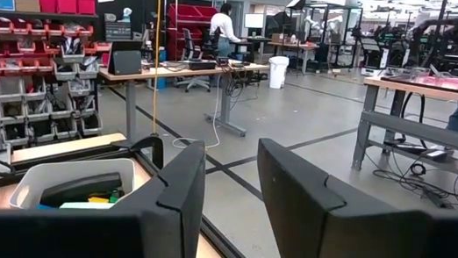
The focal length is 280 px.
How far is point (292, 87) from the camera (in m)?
5.504
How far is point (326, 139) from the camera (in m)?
3.209
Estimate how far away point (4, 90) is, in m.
1.983
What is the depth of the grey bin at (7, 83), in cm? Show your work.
True size ≈ 17.7 cm
Opposite edges: (9, 77), (9, 102)
Apparent size = 102 - 77 = 25 px
Distance from the camera = focal length · true size / apparent size = 280 · 17.7 / 25 = 198.2 cm
